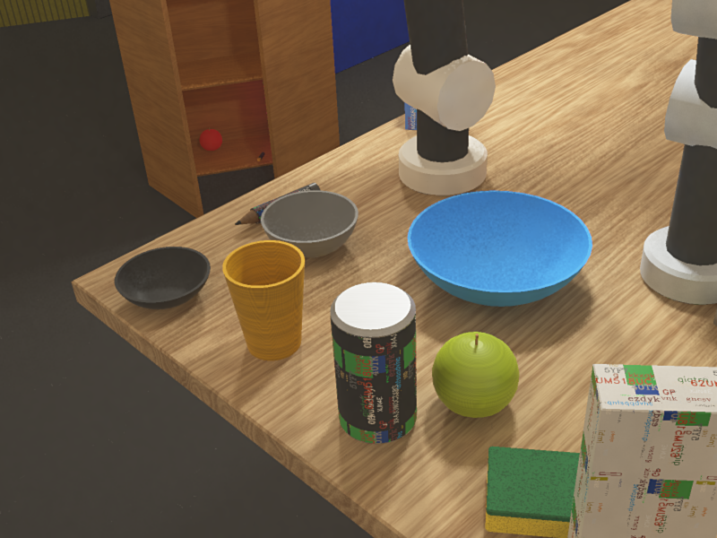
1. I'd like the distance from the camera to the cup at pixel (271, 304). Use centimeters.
76.1
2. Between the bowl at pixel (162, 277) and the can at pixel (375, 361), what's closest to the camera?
can
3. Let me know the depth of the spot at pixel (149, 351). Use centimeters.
85.4
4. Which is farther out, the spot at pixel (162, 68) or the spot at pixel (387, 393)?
spot at pixel (162, 68)
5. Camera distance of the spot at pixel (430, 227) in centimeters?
91.7
